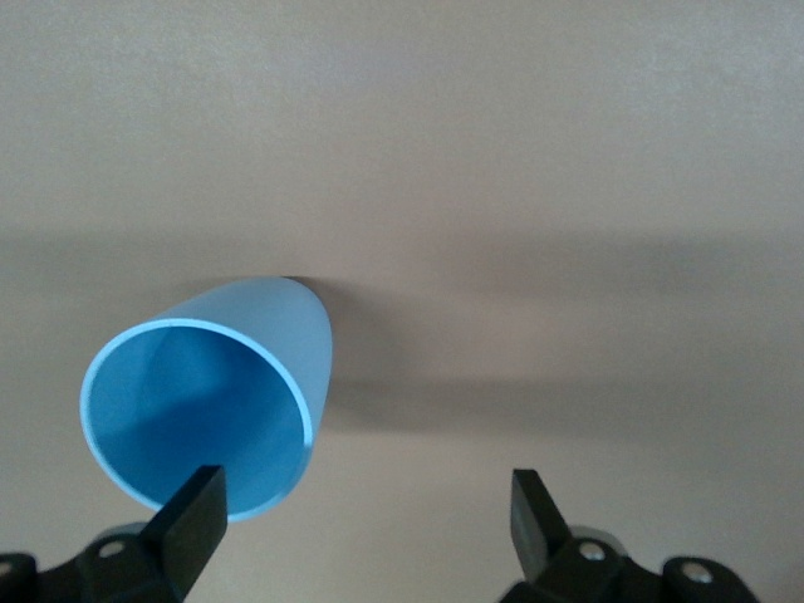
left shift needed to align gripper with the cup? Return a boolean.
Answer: True
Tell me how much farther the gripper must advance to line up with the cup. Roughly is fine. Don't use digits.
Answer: Eight centimetres.
